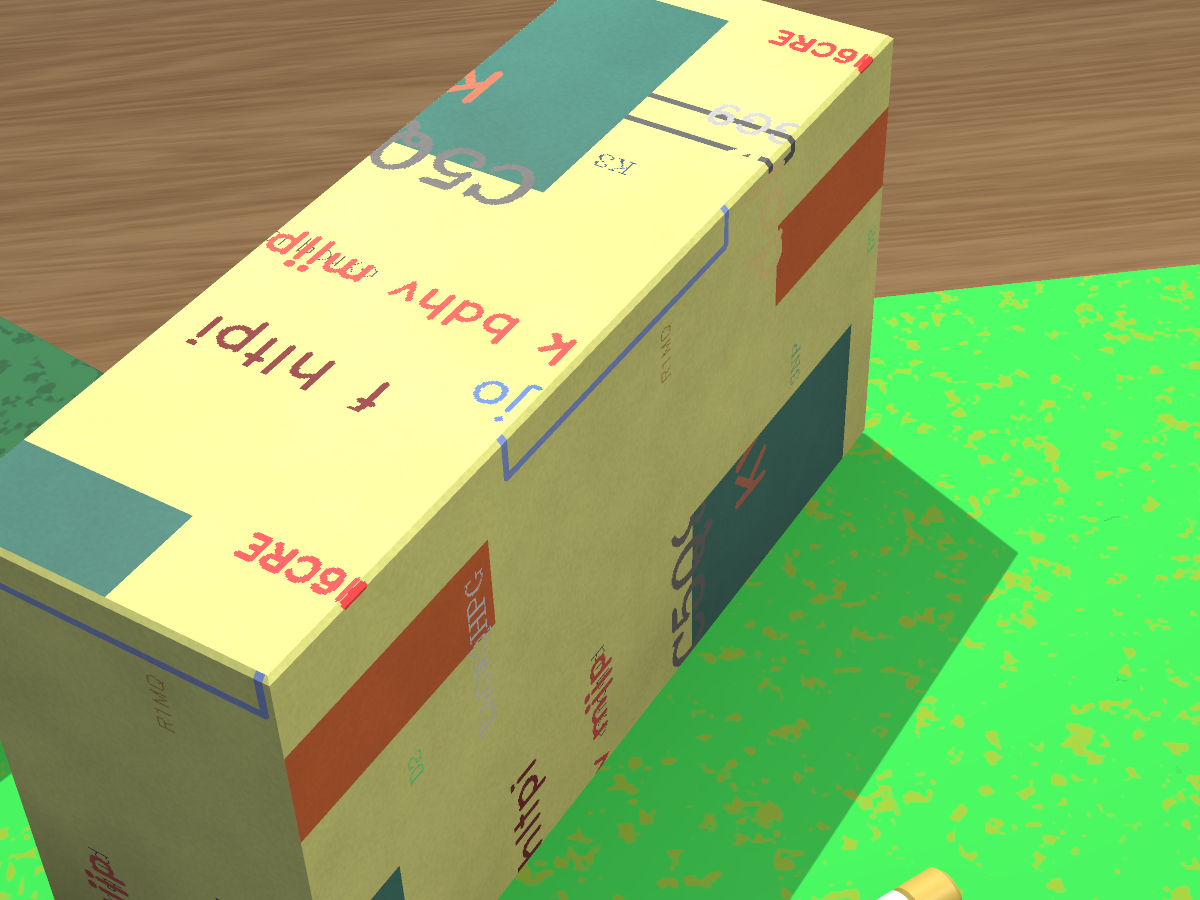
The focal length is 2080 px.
Question: Order point (1147, 67) and point (547, 741) by distance to the camera: which is closest?
Answer: point (547, 741)

Question: Tell me if point (1130, 127) is nearer to the camera than 400 cm.
Answer: yep

Question: distance from point (547, 741) to point (1147, 67)? Answer in centimeters.
Answer: 209 cm

Question: please estimate depth for point (936, 375)
Answer in centimeters.
Answer: 44 cm

Question: Determine whether point (221, 83) is located at a distance greater than 420 cm from the camera.
Answer: nope

Question: How far does the camera sit from point (617, 700)? Answer in centimeters.
Answer: 36 cm

